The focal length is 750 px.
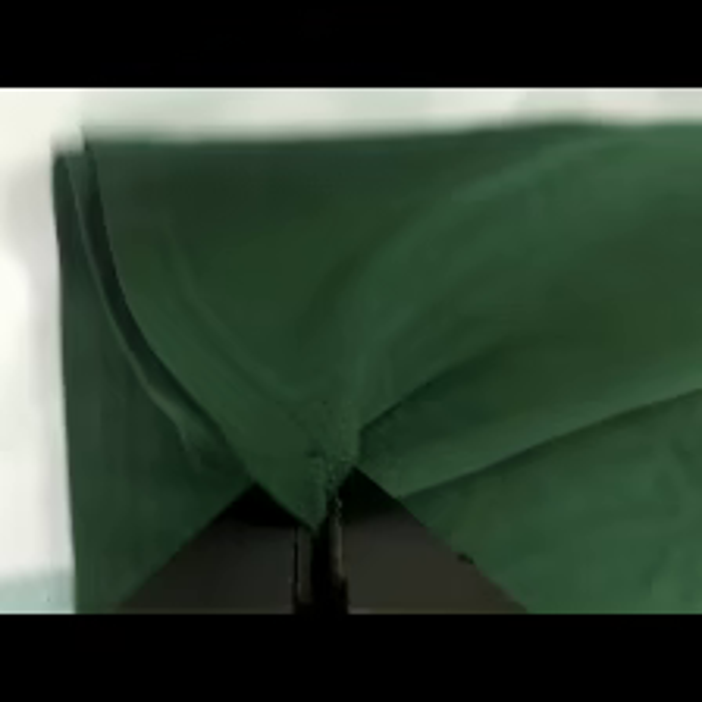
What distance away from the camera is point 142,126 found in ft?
0.679

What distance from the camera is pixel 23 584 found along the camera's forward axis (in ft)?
0.712

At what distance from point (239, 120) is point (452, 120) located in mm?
80

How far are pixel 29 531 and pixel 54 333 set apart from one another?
58 mm

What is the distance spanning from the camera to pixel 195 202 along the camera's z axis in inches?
8.75

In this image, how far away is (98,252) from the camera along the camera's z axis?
0.207 m

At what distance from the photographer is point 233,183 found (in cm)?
22.6

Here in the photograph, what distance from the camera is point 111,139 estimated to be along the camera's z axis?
20.4 centimetres

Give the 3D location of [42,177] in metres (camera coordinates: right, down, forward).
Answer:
(-0.075, -0.049, 0.197)

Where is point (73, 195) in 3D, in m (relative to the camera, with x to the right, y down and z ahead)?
(-0.068, -0.045, 0.201)

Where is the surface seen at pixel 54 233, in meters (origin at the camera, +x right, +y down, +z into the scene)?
(-0.073, -0.035, 0.201)

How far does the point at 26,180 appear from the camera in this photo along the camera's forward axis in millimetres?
195

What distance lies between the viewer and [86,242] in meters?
0.204

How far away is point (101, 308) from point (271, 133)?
0.239 ft

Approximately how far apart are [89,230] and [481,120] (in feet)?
0.465

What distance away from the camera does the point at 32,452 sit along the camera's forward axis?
0.691ft
